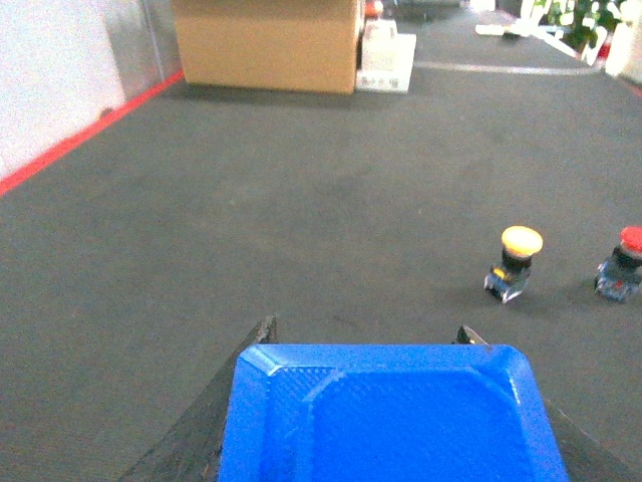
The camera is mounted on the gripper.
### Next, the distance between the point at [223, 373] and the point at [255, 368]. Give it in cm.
They're about 1.2 centimeters apart.

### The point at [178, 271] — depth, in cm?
Roughly 49.8 centimeters.

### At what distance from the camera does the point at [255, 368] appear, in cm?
It's 6.5 centimeters away.

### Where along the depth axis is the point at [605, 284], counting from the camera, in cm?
Looks like 45.5 centimeters.

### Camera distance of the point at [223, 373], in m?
The camera is 0.073 meters from the point at [223, 373].

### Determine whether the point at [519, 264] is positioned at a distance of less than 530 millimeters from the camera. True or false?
true

